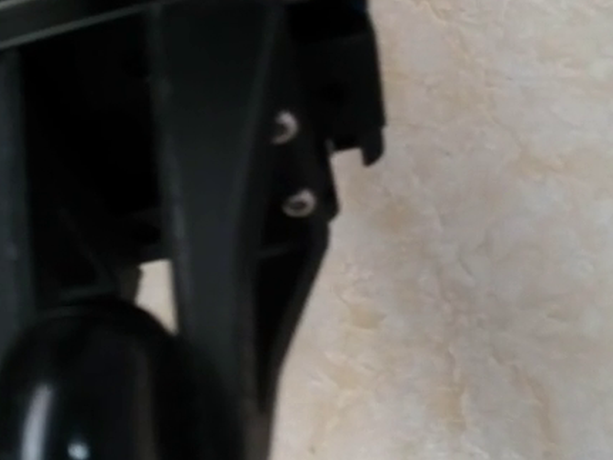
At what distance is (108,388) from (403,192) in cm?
38.8

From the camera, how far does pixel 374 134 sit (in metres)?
0.162

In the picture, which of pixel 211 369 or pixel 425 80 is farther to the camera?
pixel 425 80

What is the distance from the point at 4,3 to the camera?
129 mm

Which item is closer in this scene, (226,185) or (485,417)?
(226,185)

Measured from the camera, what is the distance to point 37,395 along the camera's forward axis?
73 millimetres

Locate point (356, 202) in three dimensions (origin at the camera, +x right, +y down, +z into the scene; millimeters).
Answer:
(31, -17, 450)

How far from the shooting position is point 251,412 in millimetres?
98

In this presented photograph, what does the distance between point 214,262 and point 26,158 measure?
1.42 inches

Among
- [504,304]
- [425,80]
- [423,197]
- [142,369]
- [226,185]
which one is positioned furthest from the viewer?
[425,80]

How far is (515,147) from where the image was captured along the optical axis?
0.474 m

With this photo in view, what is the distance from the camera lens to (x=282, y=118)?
0.122 m

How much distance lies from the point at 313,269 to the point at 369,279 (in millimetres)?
281

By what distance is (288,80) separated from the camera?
12.2cm

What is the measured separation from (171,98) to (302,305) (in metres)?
0.051

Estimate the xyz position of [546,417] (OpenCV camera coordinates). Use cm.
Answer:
(13.1, 10.3, 38.3)

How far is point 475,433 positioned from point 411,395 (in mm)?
40

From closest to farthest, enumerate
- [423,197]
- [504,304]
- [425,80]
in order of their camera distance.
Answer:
[504,304] → [423,197] → [425,80]

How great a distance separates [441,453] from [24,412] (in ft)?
1.090

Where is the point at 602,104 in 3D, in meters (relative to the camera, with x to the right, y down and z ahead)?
(0.212, -0.088, 0.494)

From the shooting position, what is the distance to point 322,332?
1.334 ft

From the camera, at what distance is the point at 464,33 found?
52.6cm

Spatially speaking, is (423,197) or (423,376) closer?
(423,376)
